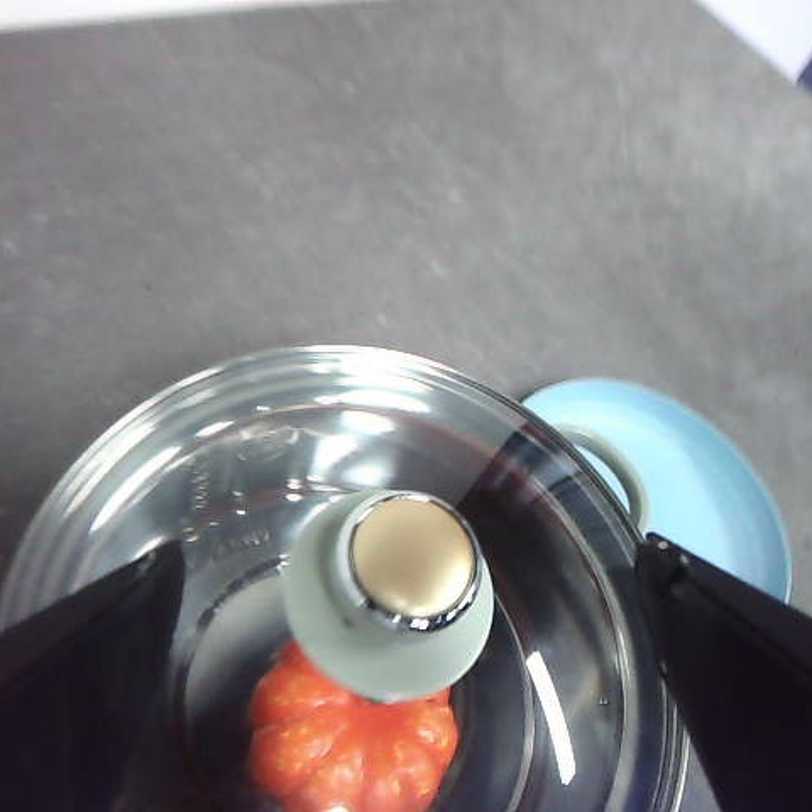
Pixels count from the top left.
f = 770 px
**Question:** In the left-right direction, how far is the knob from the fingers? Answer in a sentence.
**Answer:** It comes to 0.006 meters to the left.

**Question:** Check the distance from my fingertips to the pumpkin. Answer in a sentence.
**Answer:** It measures 0.158 meters.

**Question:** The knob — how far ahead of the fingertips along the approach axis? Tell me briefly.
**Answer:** Roughly 0.075 meters.

